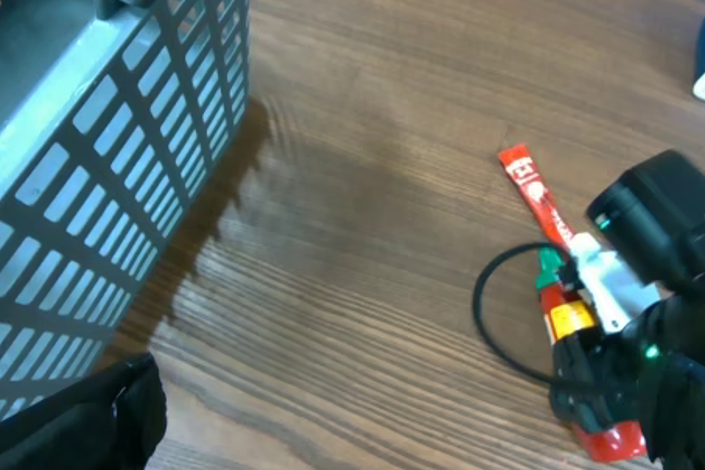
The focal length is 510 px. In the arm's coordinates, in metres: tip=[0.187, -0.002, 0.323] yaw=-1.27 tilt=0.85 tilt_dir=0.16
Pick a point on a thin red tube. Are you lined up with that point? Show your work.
Thin red tube: at (533, 189)
Where the gripper would land if lowered straight down: (338, 397)
Gap right in the picture ≈ 0.173 m
Gap up in the picture ≈ 0.191 m
Picture right, in the arm's axes = (cos(yaw), sin(yaw)) = (cos(-1.27), sin(-1.27)) = (0.296, -0.955)
Picture up, in the arm's axes = (-sin(yaw), cos(yaw)) = (0.955, 0.296)
Move = gap right × picture right + gap up × picture up = 0.173 × (0.296, -0.955) + 0.191 × (0.955, 0.296) = (0.234, -0.109) m
Target = tip + move = (0.187, -0.002) + (0.234, -0.109) = (0.421, -0.111) m
Distance to move = √(0.234² + (-0.109)²) = 0.258 m
Lined up (within 0.02 m)? 0.258 ≥ 0.02, so no
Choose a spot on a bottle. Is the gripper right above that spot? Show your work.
Bottle: at (610, 439)
Where the gripper would land if lowered straight down: (338, 397)
Gap right in the picture ≈ 0.198 m
Gap up in the picture ≈ -0.027 m
Picture right, in the arm's axes = (cos(yaw), sin(yaw)) = (cos(-1.27), sin(-1.27)) = (0.296, -0.955)
Picture up, in the arm's axes = (-sin(yaw), cos(yaw)) = (0.955, 0.296)
Move = gap right × picture right + gap up × picture up = 0.198 × (0.296, -0.955) + (-0.027) × (0.955, 0.296) = (0.033, -0.197) m
Target = tip + move = (0.187, -0.002) + (0.033, -0.197) = (0.220, -0.199) m
Distance to move = √(0.033² + (-0.197)²) = 0.200 m
Lined up (within 0.02 m)? 0.200 ≥ 0.02, so no
